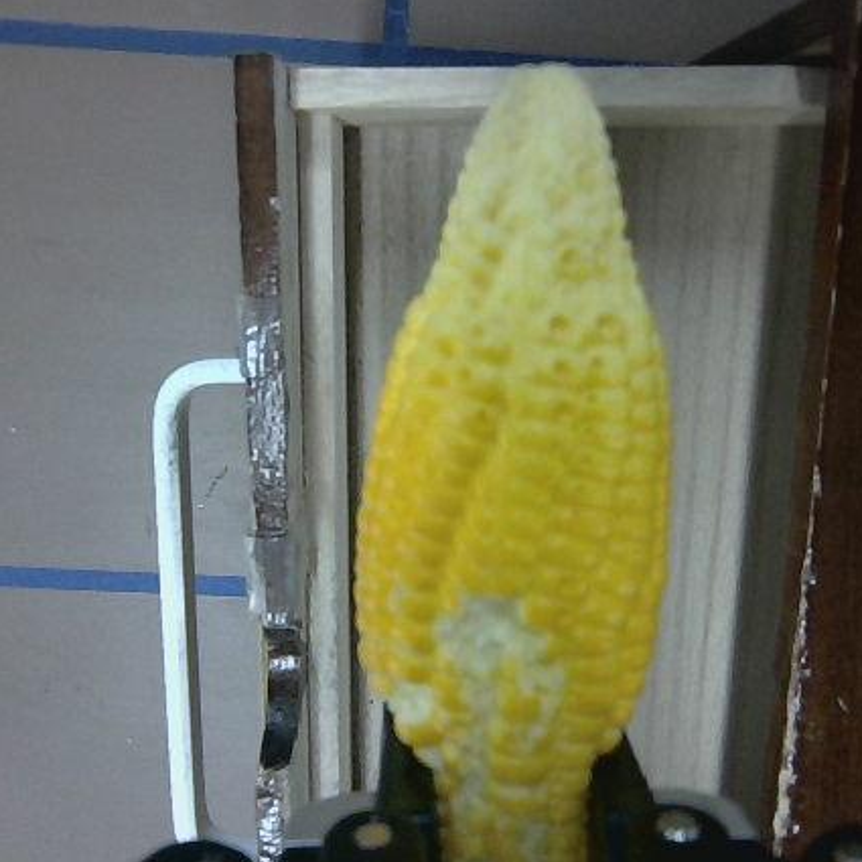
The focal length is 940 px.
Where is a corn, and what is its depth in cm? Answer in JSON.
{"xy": [514, 508], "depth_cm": 11.8}
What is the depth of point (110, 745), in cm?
45.6
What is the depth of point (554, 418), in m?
0.118
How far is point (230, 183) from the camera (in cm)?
40.9
